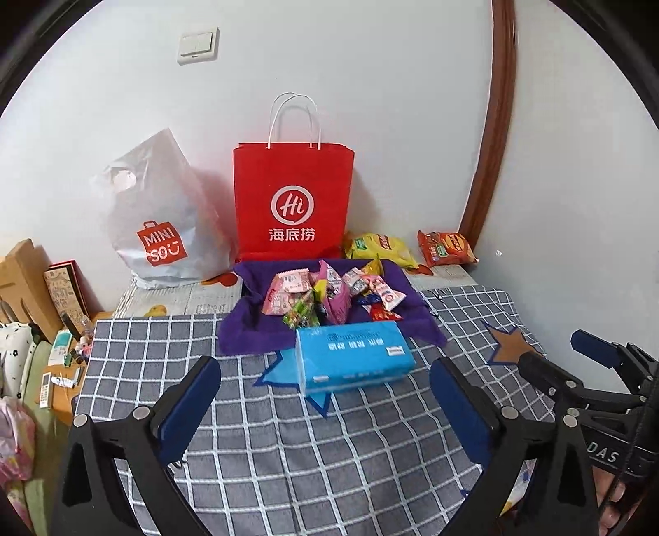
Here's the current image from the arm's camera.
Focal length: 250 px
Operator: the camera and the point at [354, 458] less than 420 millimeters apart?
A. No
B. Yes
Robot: B.
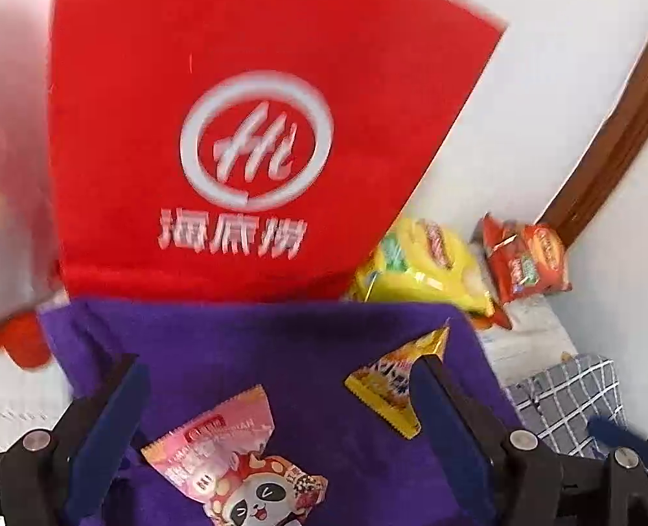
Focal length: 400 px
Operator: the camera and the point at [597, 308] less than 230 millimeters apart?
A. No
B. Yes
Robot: A.
